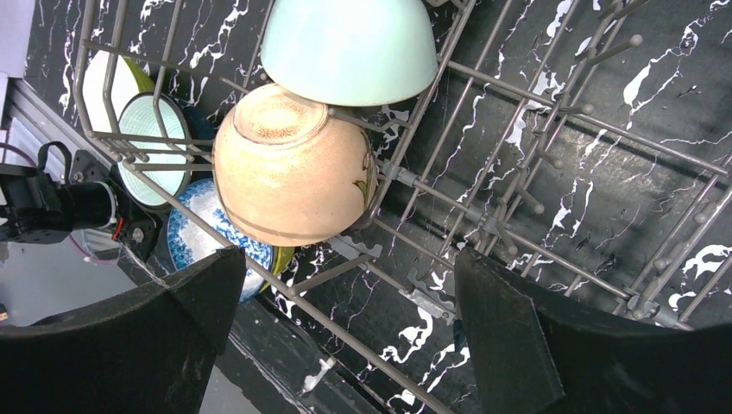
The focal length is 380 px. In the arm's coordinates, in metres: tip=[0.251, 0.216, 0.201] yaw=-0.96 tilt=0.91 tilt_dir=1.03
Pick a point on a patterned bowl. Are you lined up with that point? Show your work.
Patterned bowl: pixel (192, 245)
Where the gripper would land if lowered vertically: (456, 217)
Error right in the image ≈ -0.250 m
Error up in the image ≈ -0.031 m
Image right, in the arm's axes = (cos(yaw), sin(yaw)) = (cos(-0.96), sin(-0.96)) = (0.574, -0.819)
Image up, in the arm's axes = (-sin(yaw), cos(yaw)) = (0.819, 0.574)
Move = error right * image right + error up * image up = -0.250 * (0.574, -0.819) + (-0.031) * (0.819, 0.574) = (-0.169, 0.187) m
New position = tip + move = (0.251, 0.216) + (-0.169, 0.187) = (0.082, 0.403) m
Length of the move = sqrt((-0.169)^2 + 0.187^2) = 0.252 m
Lined up (within 0.02 m)? 0.252 >= 0.02, so no
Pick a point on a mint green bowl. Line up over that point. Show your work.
Mint green bowl: pixel (349, 55)
Where the gripper would land if lowered vertically: (456, 217)
Error right in the image ≈ -0.032 m
Error up in the image ≈ 0.101 m
Image right, in the arm's axes = (cos(yaw), sin(yaw)) = (cos(-0.96), sin(-0.96)) = (0.574, -0.819)
Image up, in the arm's axes = (-sin(yaw), cos(yaw)) = (0.819, 0.574)
Move = error right * image right + error up * image up = -0.032 * (0.574, -0.819) + 0.101 * (0.819, 0.574) = (0.064, 0.084) m
New position = tip + move = (0.251, 0.216) + (0.064, 0.084) = (0.315, 0.300) m
Length of the move = sqrt(0.064^2 + 0.084^2) = 0.106 m
Lined up before moving (within 0.02 m)? 0.106 >= 0.02, so no
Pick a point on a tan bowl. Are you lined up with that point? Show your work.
Tan bowl: pixel (293, 157)
Where the gripper would land if lowered vertically: (456, 217)
Error right in the image ≈ -0.060 m
Error up in the image ≈ 0.045 m
Image right, in the arm's axes = (cos(yaw), sin(yaw)) = (cos(-0.96), sin(-0.96)) = (0.574, -0.819)
Image up, in the arm's axes = (-sin(yaw), cos(yaw)) = (0.819, 0.574)
Move = error right * image right + error up * image up = -0.060 * (0.574, -0.819) + 0.045 * (0.819, 0.574) = (0.002, 0.075) m
New position = tip + move = (0.251, 0.216) + (0.002, 0.075) = (0.253, 0.291) m
Length of the move = sqrt(0.002^2 + 0.075^2) = 0.075 m
Lined up (within 0.02 m)? 0.075 >= 0.02, so no
